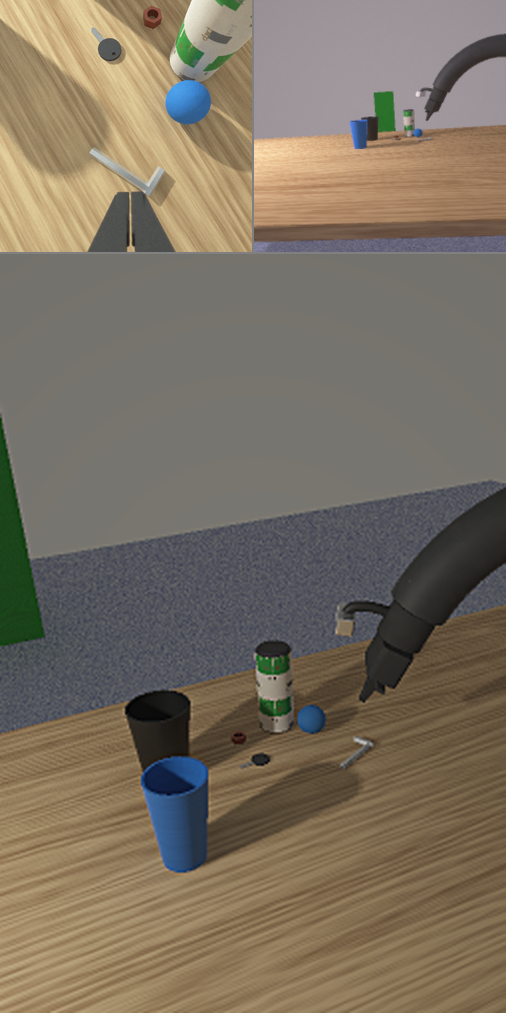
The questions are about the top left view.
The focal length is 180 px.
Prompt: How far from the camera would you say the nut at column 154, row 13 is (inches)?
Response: 8.3 inches

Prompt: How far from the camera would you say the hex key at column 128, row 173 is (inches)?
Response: 7.1 inches

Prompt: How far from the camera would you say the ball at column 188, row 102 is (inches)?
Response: 6.1 inches

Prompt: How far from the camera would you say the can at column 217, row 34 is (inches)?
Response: 4.7 inches

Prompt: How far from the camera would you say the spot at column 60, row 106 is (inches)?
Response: 7.9 inches

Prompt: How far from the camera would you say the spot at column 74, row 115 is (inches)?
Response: 7.8 inches

